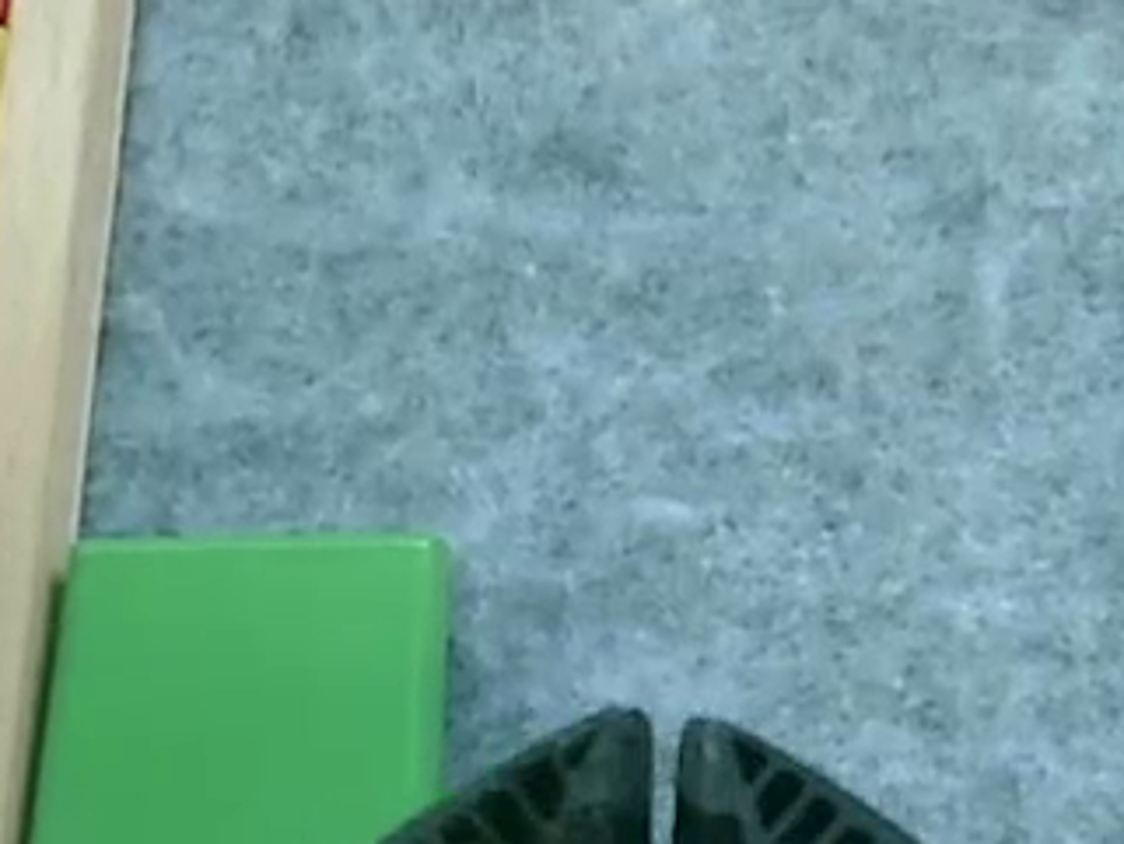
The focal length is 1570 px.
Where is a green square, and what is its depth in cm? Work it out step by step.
Pixel: (239, 719)
Edge pixels: (43, 730), (446, 730)
Size in the image = 446 - 43 = 403 px
Real size ≈ 3.6 cm
Distance from the camera = focal length * real size / size in the image = 1570 * 3.6 / 403 = 14.0 cm
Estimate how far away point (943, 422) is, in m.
0.162
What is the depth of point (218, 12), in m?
0.177
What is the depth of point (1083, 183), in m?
0.170
